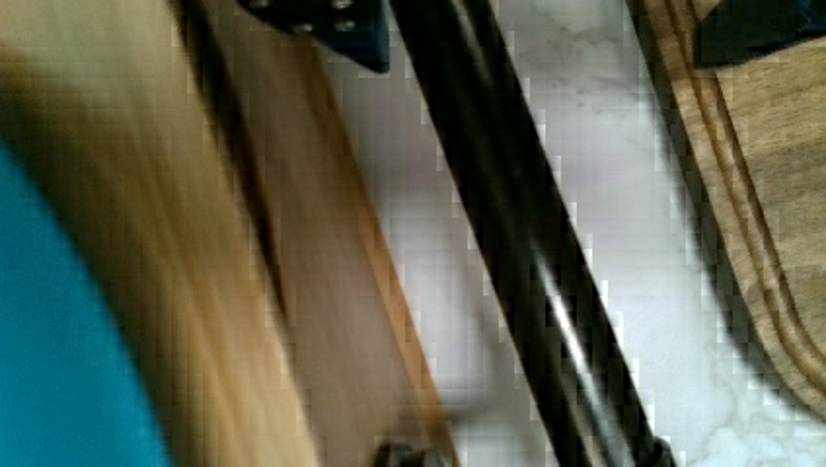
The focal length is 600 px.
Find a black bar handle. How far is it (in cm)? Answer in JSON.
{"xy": [526, 253], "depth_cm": 12.1}
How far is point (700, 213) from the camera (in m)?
0.201
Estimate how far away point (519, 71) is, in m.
0.216
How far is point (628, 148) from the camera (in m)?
0.210
